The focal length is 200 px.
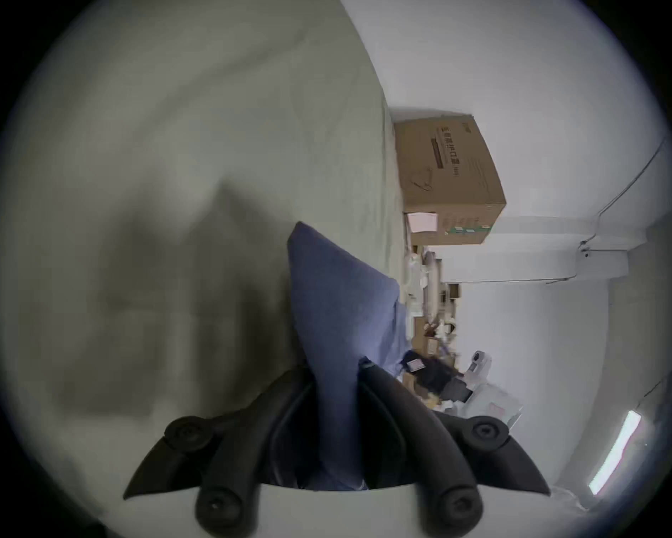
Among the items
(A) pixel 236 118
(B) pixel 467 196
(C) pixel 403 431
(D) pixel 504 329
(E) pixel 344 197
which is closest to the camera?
(C) pixel 403 431

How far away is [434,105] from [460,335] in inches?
116.41

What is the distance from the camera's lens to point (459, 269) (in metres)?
2.682

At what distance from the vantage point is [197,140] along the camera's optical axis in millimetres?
62

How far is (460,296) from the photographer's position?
2.712 metres

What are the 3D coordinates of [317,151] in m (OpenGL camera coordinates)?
(-0.016, 0.103, -0.158)

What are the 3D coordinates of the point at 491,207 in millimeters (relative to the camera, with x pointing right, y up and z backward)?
(693, 272, -703)

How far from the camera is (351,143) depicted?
0.787 feet

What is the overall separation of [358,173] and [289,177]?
0.169 metres

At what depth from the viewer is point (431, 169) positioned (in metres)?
0.822

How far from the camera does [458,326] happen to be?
103.74 inches

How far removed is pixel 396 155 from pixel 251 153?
1.016 m

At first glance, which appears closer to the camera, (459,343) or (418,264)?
(418,264)

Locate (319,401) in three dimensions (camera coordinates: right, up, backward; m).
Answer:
(-0.007, -0.059, -0.078)

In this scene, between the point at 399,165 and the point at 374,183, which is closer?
the point at 374,183

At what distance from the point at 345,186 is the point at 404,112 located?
1.088 metres

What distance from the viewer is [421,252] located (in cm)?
138.6

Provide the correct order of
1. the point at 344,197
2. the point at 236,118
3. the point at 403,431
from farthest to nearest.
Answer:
the point at 344,197 → the point at 236,118 → the point at 403,431

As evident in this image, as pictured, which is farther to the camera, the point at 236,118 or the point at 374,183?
the point at 374,183

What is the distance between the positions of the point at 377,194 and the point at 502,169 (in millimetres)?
1505

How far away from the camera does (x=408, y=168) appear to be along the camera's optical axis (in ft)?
2.853

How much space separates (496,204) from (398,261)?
1.858 ft

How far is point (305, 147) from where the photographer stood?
0.141 m
